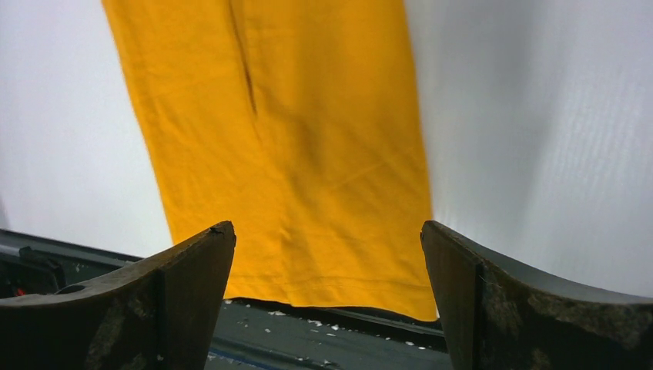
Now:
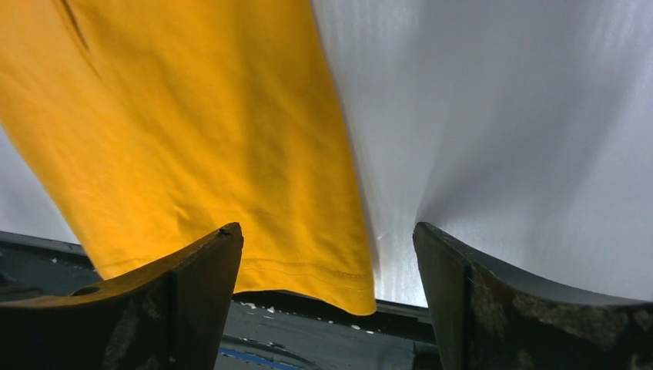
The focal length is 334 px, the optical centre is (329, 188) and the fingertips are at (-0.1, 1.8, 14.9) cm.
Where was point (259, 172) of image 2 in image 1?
[356, 206]
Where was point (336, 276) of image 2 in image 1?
[409, 289]
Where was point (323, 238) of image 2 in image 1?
[401, 259]
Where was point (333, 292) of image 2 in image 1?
[404, 303]
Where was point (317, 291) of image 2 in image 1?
[389, 304]
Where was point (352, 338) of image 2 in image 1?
[404, 354]
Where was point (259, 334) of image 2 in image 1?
[318, 352]
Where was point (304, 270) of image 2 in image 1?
[380, 286]
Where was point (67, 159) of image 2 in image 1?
[192, 187]
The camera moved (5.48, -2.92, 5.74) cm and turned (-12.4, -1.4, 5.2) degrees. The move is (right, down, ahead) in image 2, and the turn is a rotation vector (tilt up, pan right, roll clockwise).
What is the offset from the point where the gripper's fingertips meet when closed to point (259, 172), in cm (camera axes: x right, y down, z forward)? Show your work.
In image 1: (356, 206)
Lens distortion: small
Without the rotation = (356, 206) rotated by (12.4, 1.4, -5.2) degrees = (363, 130)
Disparity in x = 363 - 259 = 104 px
Pixels from centre = 363 - 329 = 34 px
Depth = (focal length * move right - pixels from centre * move ahead) / disparity = (334 * 5.48 - 34 * 5.74) / 104 = (1830.32 - 195.16) / 104 = 1635.16 / 104 = 15.7 cm
Right of the camera = (x - centre x) * depth / focal length = (259 - 329) * 15.7 / 334 = -3.3 cm
Down from the camera = (y - centre y) * depth / focal length = (172 - 188) * 15.7 / 334 = -0.8 cm
From the fingertips = (right, down, depth) - fingertips = (-3.3, -0.8, 15.7) - (-0.1, 1.8, 14.9) = (-3.2, -2.6, 0.8) cm
Between the fingers? no
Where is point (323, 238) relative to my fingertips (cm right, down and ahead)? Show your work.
In image 1: (401, 259)
Lens distortion: small
Without the rotation = (401, 259) rotated by (12.4, 1.4, -5.2) degrees = (411, 179)
Disparity in x = 411 - 323 = 88 px
Pixels from centre = 411 - 329 = 82 px
Depth = (focal length * move right - pixels from centre * move ahead) / disparity = (334 * 5.48 - 82 * 5.74) / 88 = (1830.32 - 470.68) / 88 = 1359.64 / 88 = 15.5 cm
Right of the camera = (x - centre x) * depth / focal length = (323 - 329) * 15.5 / 334 = -0.3 cm
Down from the camera = (y - centre y) * depth / focal length = (238 - 188) * 15.5 / 334 = 2.3 cm
From the fingertips = (right, down, depth) - fingertips = (-0.3, 2.3, 15.5) - (-0.1, 1.8, 14.9) = (-0.2, 0.5, 0.6) cm
Between the fingers? yes
